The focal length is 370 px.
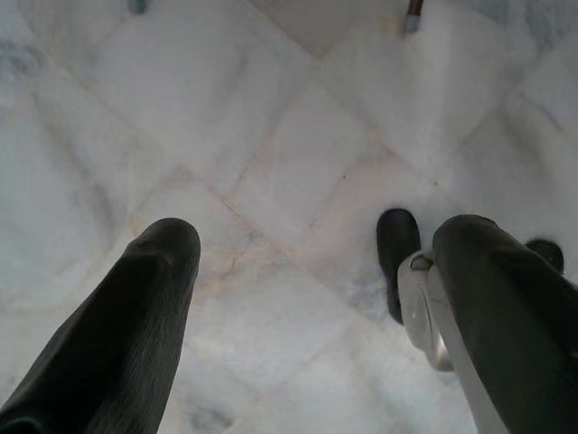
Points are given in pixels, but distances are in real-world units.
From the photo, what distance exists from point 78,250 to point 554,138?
816 mm

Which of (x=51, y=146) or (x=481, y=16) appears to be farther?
(x=51, y=146)

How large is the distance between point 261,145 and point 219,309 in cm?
28.6

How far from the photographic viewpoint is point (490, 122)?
58.4 centimetres

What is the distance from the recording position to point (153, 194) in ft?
2.053

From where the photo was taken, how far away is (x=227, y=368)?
629 millimetres

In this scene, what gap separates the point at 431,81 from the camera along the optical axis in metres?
0.587

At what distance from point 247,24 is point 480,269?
2.057 feet

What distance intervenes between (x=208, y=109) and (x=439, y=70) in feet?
1.250

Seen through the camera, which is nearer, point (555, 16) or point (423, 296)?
point (423, 296)

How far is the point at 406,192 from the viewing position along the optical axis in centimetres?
59.4

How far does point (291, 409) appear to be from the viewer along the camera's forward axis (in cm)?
62.5

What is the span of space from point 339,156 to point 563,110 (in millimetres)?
360

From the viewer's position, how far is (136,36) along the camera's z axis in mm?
619

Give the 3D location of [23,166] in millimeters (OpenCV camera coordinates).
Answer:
(-470, -85, 644)

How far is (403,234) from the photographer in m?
0.564

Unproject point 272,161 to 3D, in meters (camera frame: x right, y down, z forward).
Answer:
(-0.030, -0.089, 0.607)

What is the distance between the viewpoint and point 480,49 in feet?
1.911

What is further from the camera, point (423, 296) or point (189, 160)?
point (189, 160)

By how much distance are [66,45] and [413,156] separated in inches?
24.28

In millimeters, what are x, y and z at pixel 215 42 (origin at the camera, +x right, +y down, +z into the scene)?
(-124, -285, 608)
